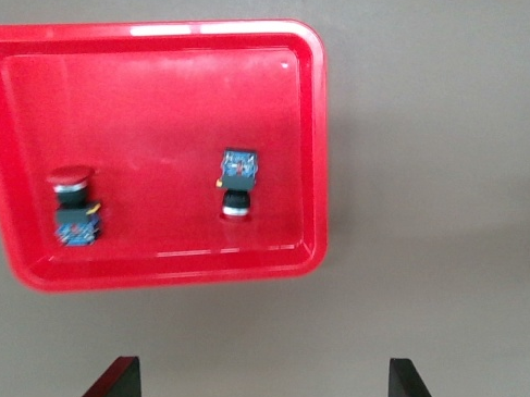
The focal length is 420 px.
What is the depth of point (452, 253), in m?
0.510
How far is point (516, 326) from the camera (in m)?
0.553
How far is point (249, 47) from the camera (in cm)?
41.5
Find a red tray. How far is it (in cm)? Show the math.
Location: (138, 102)
Opposite edges: (139, 22), (145, 286)
Span in pixels = √((145 − 139)² + (286 − 22)²) = 264 px
True span ≈ 26.4 cm
Depth = focal length × true span / span in pixels = 420 × 26.4 / 264 = 42.0 cm
